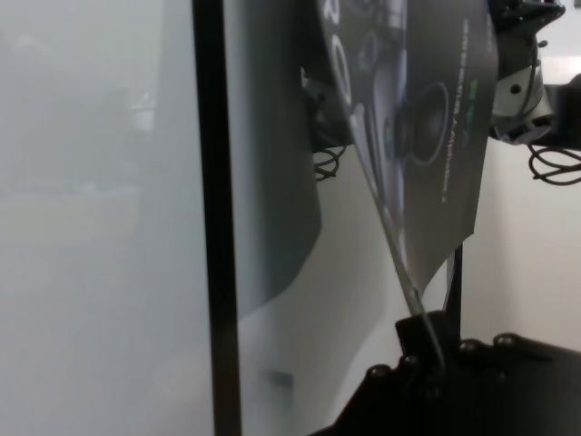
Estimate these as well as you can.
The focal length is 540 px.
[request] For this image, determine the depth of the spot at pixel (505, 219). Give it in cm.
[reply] Maybe 129.0 centimeters.
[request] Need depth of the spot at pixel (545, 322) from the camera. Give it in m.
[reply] Approximately 1.282 meters.
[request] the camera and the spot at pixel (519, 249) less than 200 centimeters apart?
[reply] Yes
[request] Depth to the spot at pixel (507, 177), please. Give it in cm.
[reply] About 129.1 centimeters.
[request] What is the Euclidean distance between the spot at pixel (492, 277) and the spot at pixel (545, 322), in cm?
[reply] Looks like 15.3 centimeters.
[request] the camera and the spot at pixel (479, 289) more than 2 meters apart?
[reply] No
